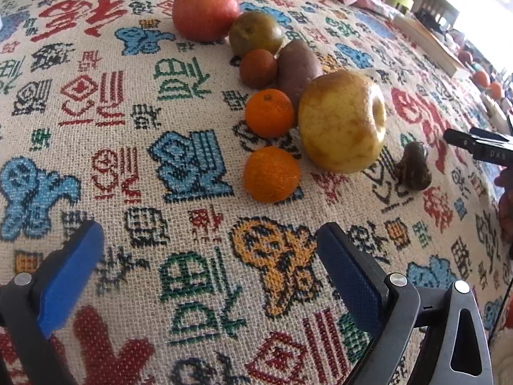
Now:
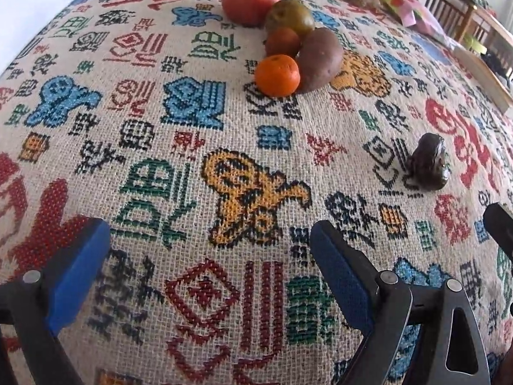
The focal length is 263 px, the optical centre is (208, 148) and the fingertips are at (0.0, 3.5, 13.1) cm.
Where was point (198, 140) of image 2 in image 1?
[215, 216]
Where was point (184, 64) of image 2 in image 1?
[158, 113]
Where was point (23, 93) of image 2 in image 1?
out of view
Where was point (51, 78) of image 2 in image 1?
[5, 163]
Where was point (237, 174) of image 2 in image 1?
[266, 242]
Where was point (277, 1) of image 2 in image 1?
[239, 13]
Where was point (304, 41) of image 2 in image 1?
[283, 64]
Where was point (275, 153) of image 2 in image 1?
[291, 206]
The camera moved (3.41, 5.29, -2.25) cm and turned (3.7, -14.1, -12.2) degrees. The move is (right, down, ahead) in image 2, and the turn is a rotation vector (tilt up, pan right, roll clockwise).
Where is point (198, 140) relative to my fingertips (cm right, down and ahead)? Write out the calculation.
In image 1: (215, 216)
Lens distortion: small
Without the rotation = (215, 216) rotated by (-3.7, 14.1, 12.2) degrees = (264, 244)
Disparity in y = 244 − 140 = 104 px
Pixels from centre = 244 − 148 = 96 px
Depth = (focal length × move down − pixels from centre × move ahead) ÷ disparity = (263 × 5.29 − 96 × (-2.25)) ÷ 104 = (1391.27 − (-216)) ÷ 104 = 1607.27 ÷ 104 = 15.5 cm
Right of the camera = (x − centre x) × depth ÷ focal length = (198 − 208) × 15.5 ÷ 263 = -0.6 cm
Down from the camera = (y − centre y) × depth ÷ focal length = (140 − 148) × 15.5 ÷ 263 = -0.5 cm
From the fingertips = (right, down, depth) − fingertips = (-0.6, -0.5, 15.5) − (0.0, 3.5, 13.1) = (-0.6, -4.0, 2.4) cm
Would the fingertips close on that exact spot? no
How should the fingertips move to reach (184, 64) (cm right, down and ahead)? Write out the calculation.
In image 1: (158, 113)
Lens distortion: small
Without the rotation = (158, 113) rotated by (-3.7, 14.1, 12.2) degrees = (230, 128)
Disparity in y = 128 − 64 = 64 px
Pixels from centre = 128 − 148 = -20 px
Depth = (focal length × move down − pixels from centre × move ahead) ÷ disparity = (263 × 5.29 − (-20) × (-2.25)) ÷ 64 = (1391.27 − 45) ÷ 64 = 1346.27 ÷ 64 = 21.0 cm
Right of the camera ≈ -2.0 cm
Down from the camera ≈ -6.9 cm
From the fingertips = (right, down, depth) − fingertips = (-2.0, -6.9, 21.0) − (0.0, 3.5, 13.1) = (-2.0, -10.4, 7.9) cm
Would the fingertips close on that exact spot? no
